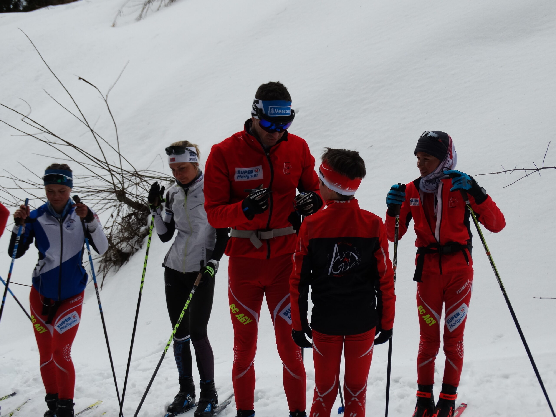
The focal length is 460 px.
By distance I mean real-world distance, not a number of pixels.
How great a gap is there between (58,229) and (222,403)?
1.76 m

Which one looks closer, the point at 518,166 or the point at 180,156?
the point at 180,156

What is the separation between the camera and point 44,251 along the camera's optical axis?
131 inches

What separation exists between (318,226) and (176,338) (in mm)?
1617

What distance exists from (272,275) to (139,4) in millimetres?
17736

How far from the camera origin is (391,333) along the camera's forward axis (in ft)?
8.23

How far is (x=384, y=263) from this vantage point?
2404 millimetres

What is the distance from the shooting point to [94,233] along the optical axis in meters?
3.42

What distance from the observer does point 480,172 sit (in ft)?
18.0

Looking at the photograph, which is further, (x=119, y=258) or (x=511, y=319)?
(x=119, y=258)

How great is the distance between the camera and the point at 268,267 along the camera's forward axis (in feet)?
9.11

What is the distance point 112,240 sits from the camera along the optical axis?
6895 millimetres

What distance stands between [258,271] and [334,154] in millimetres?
846

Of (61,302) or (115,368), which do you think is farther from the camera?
(115,368)

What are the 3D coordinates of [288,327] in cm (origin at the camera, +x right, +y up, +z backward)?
(6, -72, -278)

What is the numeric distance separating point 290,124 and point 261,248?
0.76 meters

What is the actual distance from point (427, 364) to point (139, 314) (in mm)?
3732

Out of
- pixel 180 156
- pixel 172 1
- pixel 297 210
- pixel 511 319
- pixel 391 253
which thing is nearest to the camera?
pixel 297 210

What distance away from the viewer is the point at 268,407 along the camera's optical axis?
3359 mm

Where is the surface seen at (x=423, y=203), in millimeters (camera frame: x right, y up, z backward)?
(976, 36, -3070)

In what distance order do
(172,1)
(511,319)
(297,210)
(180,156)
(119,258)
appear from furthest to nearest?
(172,1)
(119,258)
(511,319)
(180,156)
(297,210)

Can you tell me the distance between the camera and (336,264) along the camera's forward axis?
2400 mm

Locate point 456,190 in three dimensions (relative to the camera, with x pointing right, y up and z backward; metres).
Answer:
(1.14, 0.12, -2.92)
